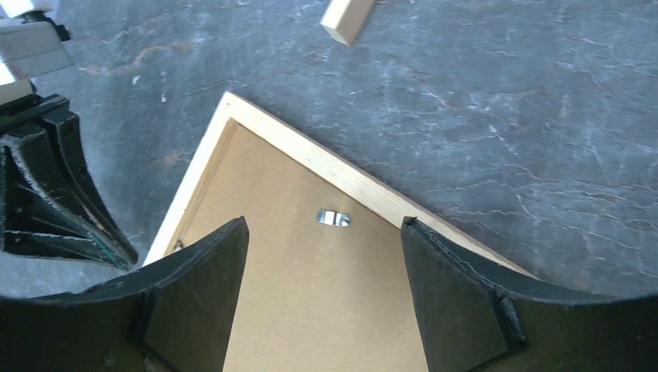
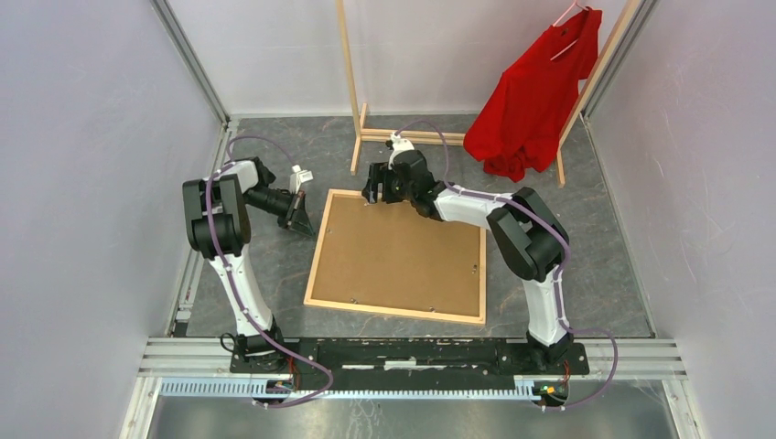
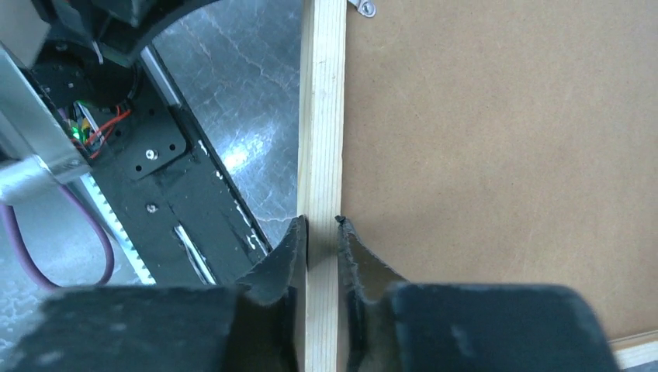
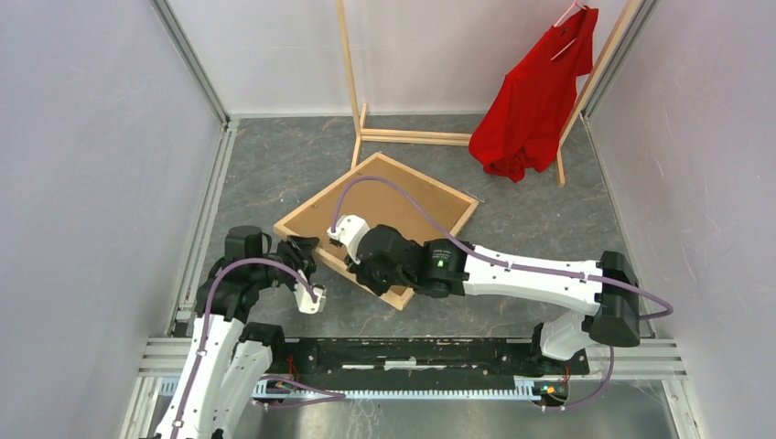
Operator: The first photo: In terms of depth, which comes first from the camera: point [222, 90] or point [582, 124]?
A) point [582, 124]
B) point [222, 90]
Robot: A) point [582, 124]
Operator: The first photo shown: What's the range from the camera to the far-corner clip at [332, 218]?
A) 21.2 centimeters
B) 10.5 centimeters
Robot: A) 21.2 centimeters
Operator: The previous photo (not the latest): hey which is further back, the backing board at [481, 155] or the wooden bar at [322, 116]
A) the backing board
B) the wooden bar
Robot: A) the backing board
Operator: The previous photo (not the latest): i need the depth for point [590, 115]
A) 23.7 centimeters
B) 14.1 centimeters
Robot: A) 23.7 centimeters
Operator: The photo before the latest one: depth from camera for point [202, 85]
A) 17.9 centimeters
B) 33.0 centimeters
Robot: B) 33.0 centimeters
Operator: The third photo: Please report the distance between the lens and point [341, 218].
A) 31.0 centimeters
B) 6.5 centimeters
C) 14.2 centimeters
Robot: C) 14.2 centimeters
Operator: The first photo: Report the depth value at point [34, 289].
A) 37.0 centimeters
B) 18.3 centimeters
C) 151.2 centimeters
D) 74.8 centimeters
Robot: A) 37.0 centimeters
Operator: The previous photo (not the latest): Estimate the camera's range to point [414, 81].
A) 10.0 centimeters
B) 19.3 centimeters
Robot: B) 19.3 centimeters
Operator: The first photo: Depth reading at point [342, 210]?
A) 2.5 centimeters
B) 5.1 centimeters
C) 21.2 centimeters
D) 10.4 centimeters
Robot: C) 21.2 centimeters
